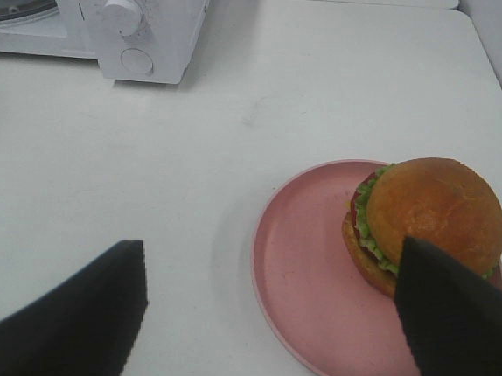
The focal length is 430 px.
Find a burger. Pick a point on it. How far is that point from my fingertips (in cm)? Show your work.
Where the fingertips would meet: pixel (272, 271), depth ≈ 12.0 cm
Burger: pixel (425, 217), depth ≈ 30.4 cm
Ahead = object depth - fingertip depth = 30.4 - 12.0 = 18.4 cm
Right of the fingertips ≈ 10.7 cm
Down from the fingertips ≈ 1.0 cm
Distance = √(ahead² + right² + down²) = √(18.4² + 10.7² + 1.0²) = 21.3 cm
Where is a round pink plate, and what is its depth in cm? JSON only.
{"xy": [306, 271], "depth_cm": 37.9}
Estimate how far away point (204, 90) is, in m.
0.543
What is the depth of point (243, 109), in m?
0.522
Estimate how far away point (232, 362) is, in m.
0.335
